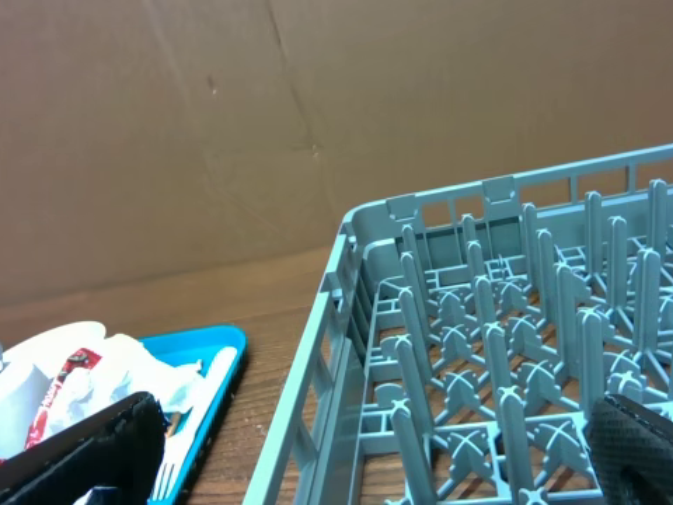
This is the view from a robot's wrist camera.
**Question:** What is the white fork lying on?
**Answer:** The white fork is lying on the blue tray.

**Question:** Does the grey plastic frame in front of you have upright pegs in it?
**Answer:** Yes, it has many upright pegs.

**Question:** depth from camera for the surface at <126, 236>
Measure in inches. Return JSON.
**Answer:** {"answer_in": 27.8}

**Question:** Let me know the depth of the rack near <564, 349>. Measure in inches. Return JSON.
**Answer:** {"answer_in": 12.3}

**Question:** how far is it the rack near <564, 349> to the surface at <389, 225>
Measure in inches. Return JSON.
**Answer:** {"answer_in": 7.8}

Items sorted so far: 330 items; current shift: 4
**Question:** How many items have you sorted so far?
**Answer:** 330 items

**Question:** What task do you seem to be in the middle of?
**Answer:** It looks like clearing a used meal tray and loading dishes into a rack.

